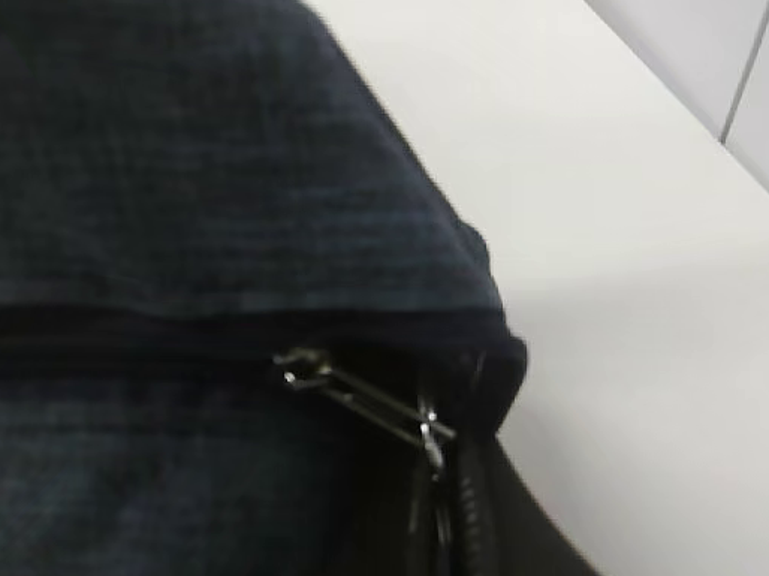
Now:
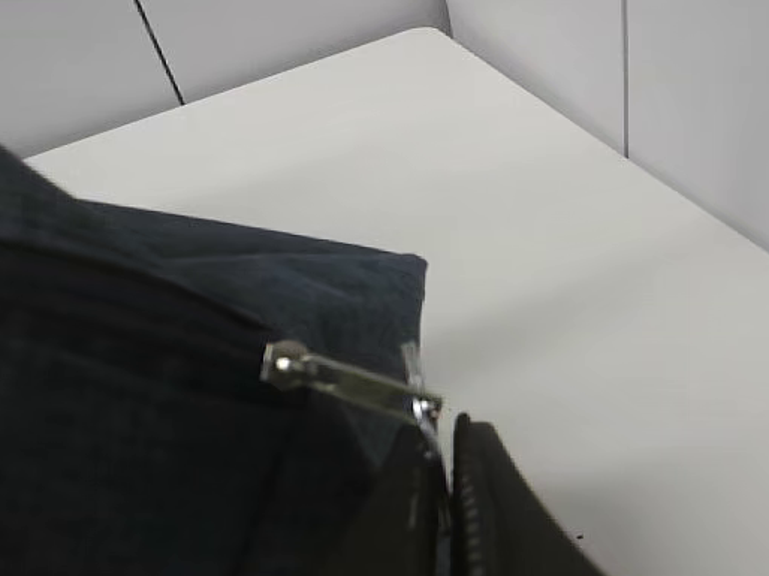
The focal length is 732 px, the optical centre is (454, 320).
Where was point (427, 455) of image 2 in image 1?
on the gripper
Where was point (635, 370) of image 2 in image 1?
[723, 424]
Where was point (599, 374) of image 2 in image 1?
[680, 419]
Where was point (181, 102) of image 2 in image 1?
out of view
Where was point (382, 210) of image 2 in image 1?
[432, 131]
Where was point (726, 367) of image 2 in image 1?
out of view
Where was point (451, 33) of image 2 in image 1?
out of view
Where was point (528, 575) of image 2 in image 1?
on the gripper
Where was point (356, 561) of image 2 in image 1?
on the gripper
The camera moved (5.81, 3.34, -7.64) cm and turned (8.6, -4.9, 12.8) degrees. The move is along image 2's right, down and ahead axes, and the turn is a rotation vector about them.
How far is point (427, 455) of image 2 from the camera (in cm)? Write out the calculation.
Same point in image 1: it moves with the camera, so can't triangulate
Estimated depth ≈ 10.4 cm
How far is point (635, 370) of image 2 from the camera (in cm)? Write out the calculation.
Same point in image 1: (723, 424)
Lens distortion: small
Without the rotation = (723, 424) rotated by (-8.6, 4.9, -12.8) degrees = (835, 470)
Disparity in x = 835 - 635 = 200 px
Pixels from centre = 835 - 454 = 381 px
Depth = (focal length · move right - pixels from centre · move ahead) / disparity = (732 · 5.81 - 381 · (-7.64)) / 200 = (4252.92 - (-2910.84)) / 200 = 7163.76 / 200 = 35.8 cm
